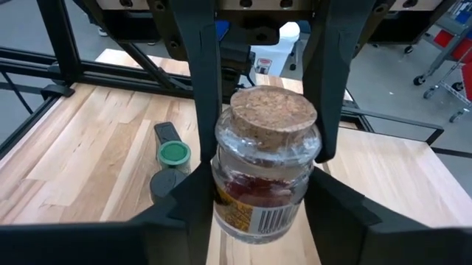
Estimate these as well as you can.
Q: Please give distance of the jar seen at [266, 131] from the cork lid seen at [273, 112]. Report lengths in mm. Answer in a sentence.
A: A straight line from the jar seen at [266, 131] to the cork lid seen at [273, 112] would be 10 mm long.
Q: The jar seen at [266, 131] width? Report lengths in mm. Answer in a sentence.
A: To grasp the jar seen at [266, 131], the gripper must open about 35 mm.
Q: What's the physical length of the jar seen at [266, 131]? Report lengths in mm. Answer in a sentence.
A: Tip to tip, the jar seen at [266, 131] measures about 64 mm.
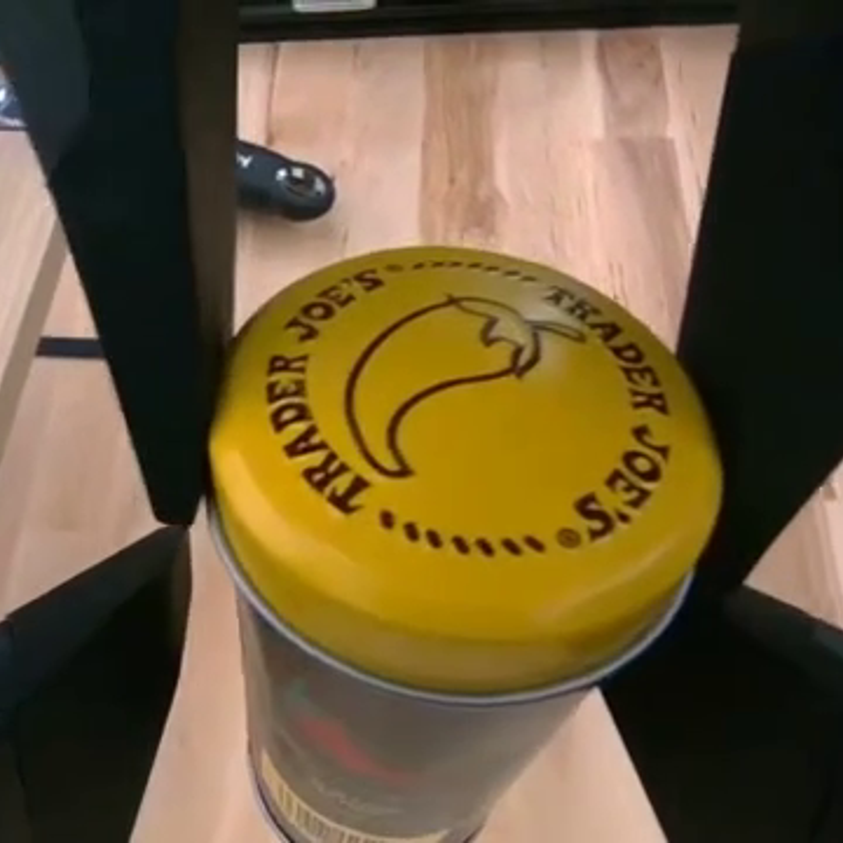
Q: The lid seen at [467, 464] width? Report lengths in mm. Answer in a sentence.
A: To grasp the lid seen at [467, 464], the gripper must open about 43 mm.
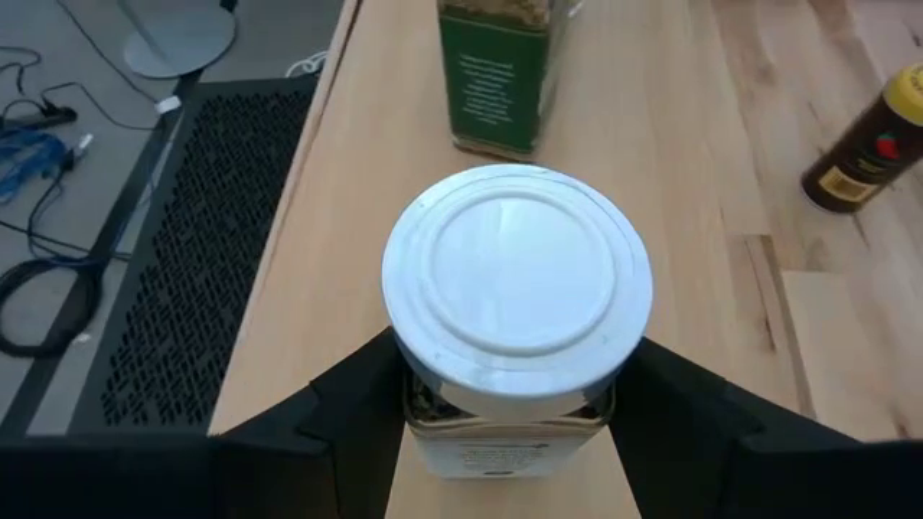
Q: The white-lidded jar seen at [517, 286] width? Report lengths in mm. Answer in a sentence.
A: To grasp the white-lidded jar seen at [517, 286], the gripper must open about 45 mm.
